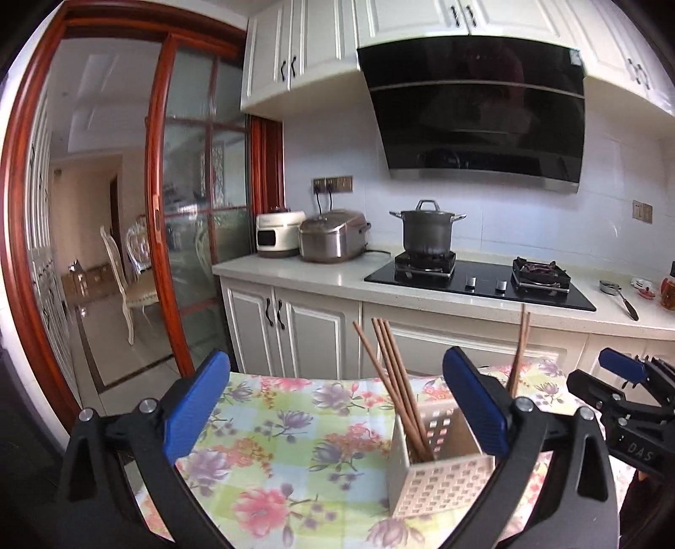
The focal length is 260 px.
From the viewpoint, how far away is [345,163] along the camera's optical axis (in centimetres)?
133.3

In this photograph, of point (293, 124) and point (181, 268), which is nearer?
point (181, 268)

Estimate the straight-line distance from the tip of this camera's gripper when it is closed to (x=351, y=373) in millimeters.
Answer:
870

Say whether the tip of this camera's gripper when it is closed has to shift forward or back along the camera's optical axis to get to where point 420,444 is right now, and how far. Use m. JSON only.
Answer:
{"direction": "forward", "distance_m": 0.090}

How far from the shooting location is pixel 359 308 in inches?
32.97

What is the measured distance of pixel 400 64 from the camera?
0.726 m

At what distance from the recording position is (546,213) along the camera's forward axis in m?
0.877

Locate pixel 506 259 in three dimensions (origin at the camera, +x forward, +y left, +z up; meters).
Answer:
(1.014, -0.783, 0.083)

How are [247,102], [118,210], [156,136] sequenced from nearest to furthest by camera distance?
1. [156,136]
2. [247,102]
3. [118,210]

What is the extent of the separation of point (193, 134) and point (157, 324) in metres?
2.126

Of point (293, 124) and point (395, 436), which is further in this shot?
point (293, 124)

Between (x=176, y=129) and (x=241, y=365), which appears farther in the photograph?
(x=241, y=365)

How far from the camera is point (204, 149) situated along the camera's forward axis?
3.836 ft

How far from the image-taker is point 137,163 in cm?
322.6

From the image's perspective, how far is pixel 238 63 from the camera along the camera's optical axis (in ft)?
3.844

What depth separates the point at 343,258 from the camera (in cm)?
112.3

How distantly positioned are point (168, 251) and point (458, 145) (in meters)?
1.414

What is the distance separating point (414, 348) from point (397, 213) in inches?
19.38

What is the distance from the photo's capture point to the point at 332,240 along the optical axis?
108.1 centimetres

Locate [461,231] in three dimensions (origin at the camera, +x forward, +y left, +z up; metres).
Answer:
(1.124, -0.595, 0.220)

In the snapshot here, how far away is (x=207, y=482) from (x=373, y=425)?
0.929 feet

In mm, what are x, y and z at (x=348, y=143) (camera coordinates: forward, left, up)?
(1292, -65, 735)

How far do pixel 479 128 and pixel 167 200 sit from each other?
143.2cm

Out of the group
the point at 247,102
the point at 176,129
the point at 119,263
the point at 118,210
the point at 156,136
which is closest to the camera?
the point at 156,136

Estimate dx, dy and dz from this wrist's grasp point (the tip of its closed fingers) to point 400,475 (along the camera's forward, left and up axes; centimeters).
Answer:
(6.1, -6.2, -15.4)

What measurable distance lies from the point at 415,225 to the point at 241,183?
3.674 ft

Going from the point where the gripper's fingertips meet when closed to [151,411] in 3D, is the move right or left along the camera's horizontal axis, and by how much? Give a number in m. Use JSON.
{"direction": "left", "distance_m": 0.061}
